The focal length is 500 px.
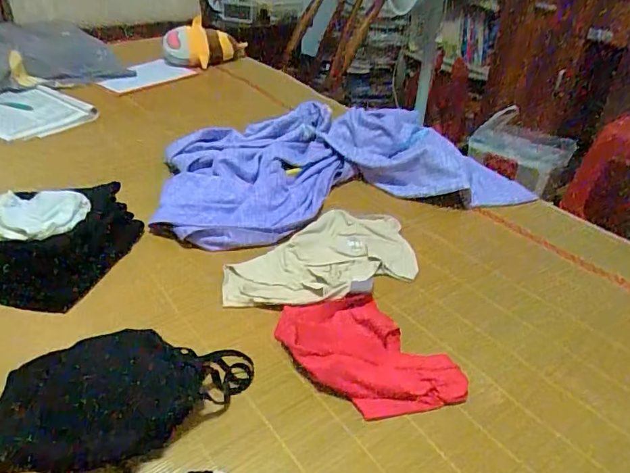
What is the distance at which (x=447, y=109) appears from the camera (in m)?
2.001

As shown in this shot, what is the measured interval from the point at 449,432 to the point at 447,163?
0.558m

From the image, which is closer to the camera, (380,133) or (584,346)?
(584,346)

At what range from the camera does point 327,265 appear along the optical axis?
761mm

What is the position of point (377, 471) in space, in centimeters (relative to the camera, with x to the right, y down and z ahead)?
(6.3, 23.7, 50.6)

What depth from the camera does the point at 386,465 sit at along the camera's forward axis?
51.1 cm

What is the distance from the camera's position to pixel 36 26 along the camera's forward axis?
140.6 centimetres

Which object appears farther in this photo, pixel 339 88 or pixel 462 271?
pixel 339 88

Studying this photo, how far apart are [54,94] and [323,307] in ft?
3.396

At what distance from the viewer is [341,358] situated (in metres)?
0.587

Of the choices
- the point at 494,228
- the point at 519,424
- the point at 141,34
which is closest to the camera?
the point at 519,424

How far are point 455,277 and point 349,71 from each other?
5.003 feet

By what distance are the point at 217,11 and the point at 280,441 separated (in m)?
1.566

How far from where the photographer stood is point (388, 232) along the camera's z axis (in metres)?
0.854

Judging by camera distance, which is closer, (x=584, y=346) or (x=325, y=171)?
(x=584, y=346)

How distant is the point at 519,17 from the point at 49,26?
1383 millimetres

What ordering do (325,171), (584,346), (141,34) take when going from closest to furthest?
1. (584,346)
2. (325,171)
3. (141,34)

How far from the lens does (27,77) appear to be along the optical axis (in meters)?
1.357

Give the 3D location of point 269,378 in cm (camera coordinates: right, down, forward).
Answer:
(-5.3, 16.6, 58.7)

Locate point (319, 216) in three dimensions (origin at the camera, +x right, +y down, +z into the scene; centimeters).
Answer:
(0.8, -3.5, 89.0)

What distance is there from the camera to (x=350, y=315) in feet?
2.123

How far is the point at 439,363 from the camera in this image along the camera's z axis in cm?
60.2

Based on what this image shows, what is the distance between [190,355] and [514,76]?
1554mm
